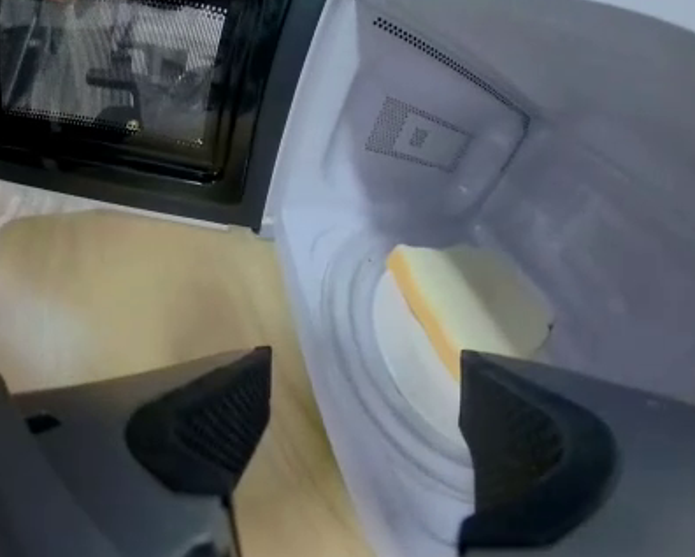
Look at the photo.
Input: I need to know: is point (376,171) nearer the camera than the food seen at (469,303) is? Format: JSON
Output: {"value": false}
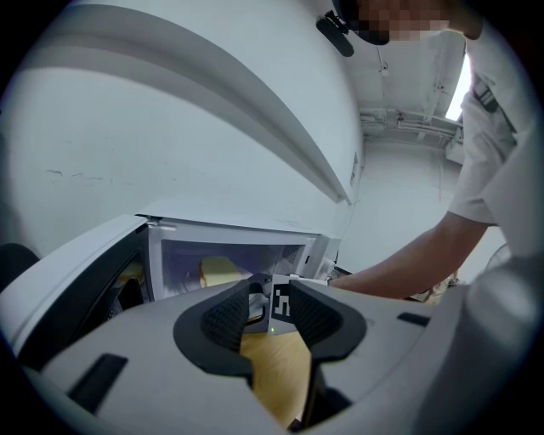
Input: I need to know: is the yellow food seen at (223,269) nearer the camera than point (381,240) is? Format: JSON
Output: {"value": true}
